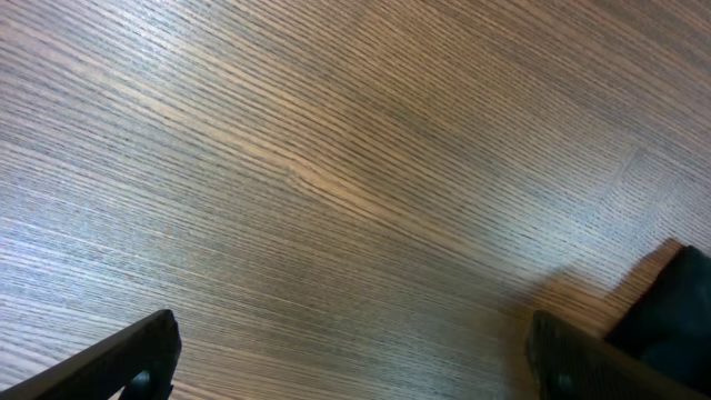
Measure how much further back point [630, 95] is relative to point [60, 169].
0.033m.
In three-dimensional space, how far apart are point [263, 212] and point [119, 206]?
0.063m.
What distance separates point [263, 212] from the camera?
0.172m.
